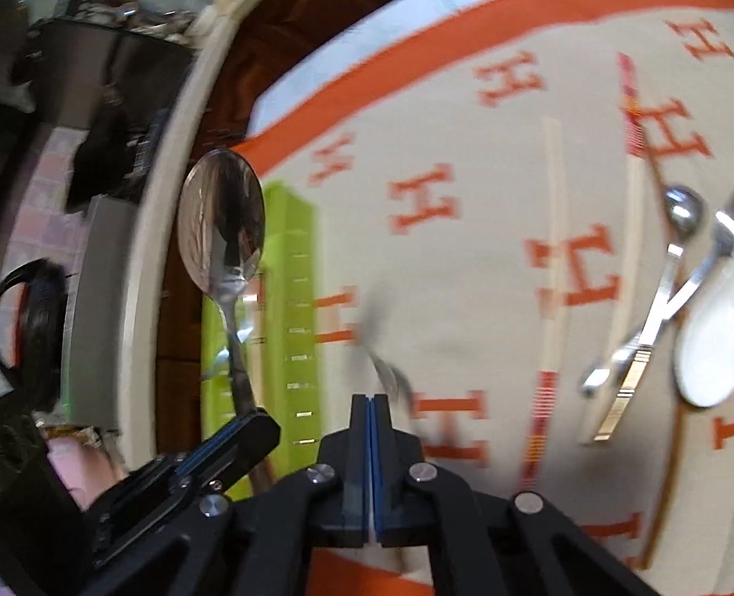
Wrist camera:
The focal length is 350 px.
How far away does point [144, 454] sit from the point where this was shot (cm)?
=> 35.0 cm
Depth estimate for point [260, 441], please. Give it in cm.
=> 13.3 cm
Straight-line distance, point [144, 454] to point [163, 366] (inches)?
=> 5.2 in
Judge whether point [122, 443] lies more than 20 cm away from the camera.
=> yes
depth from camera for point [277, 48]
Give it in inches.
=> 28.4 in
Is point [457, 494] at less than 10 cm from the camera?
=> yes
